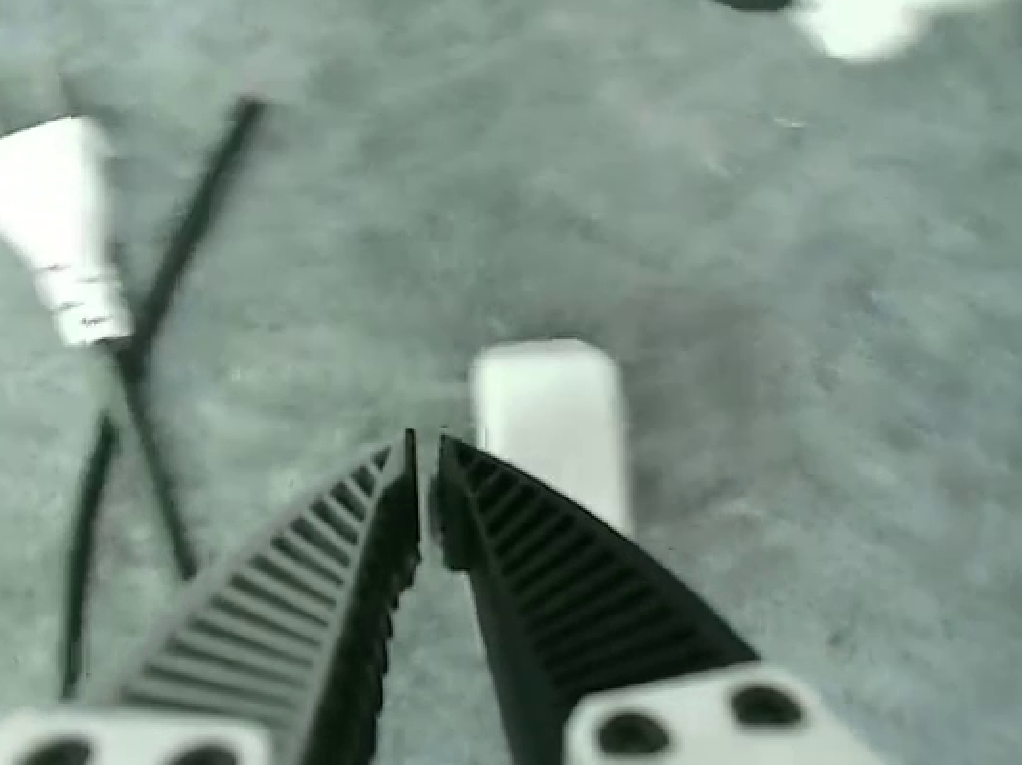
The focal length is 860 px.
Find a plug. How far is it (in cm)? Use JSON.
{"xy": [37, 179], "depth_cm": 15.7}
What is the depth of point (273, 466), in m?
0.163
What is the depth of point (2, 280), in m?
0.165
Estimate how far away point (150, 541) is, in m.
0.162
